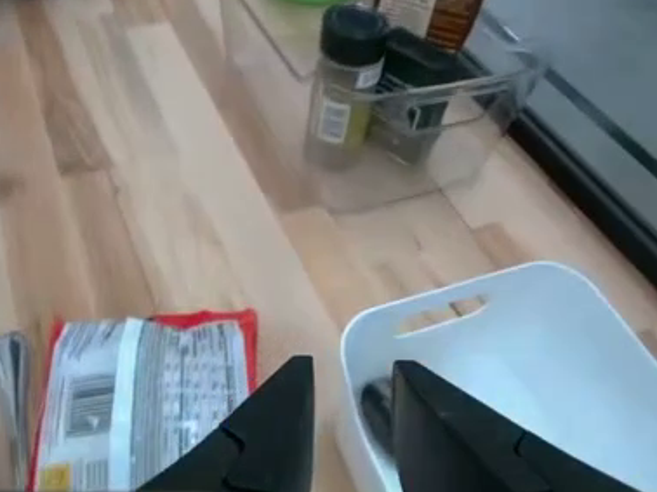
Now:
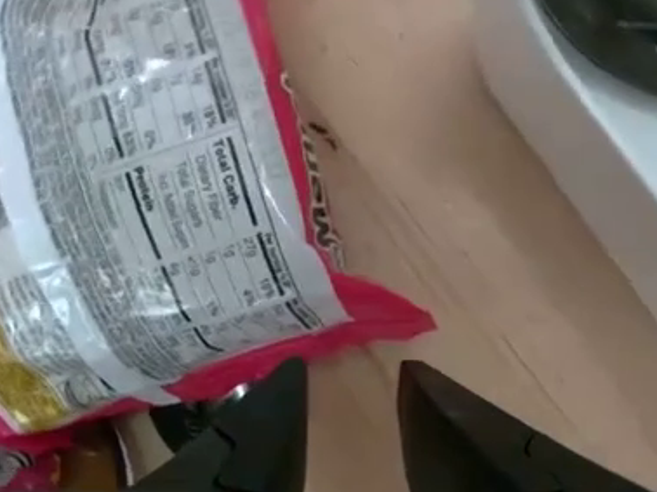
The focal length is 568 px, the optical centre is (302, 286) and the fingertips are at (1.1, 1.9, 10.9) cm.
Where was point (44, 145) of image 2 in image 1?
[143, 404]
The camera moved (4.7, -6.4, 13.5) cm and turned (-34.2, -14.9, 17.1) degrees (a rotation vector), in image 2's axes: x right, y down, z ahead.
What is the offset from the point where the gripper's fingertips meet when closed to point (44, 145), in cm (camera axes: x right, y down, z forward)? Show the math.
Match in image 1: (143, 404)
Lens distortion: small
Without the rotation = (143, 404) rotated by (34.2, 14.9, -17.1) degrees = (283, 77)
Disparity in x = 283 - 44 = 239 px
Pixels from centre = 283 - 302 = -19 px
Depth = (focal length * move right - pixels from centre * move ahead) / disparity = (568 * 4.7 - (-19) * 13.5) / 239 = (2669.6 - (-256.5)) / 239 = 2926.1 / 239 = 12.2 cm
Right of the camera = (x - centre x) * depth / focal length = (44 - 302) * 12.2 / 568 = -5.5 cm
Down from the camera = (y - centre y) * depth / focal length = (145 - 286) * 12.2 / 568 = -3.0 cm
From the fingertips = (right, down, depth) - fingertips = (-5.5, -3.0, 12.2) - (1.1, 1.9, 10.9) = (-6.6, -4.9, 1.3) cm
Between the fingers? no
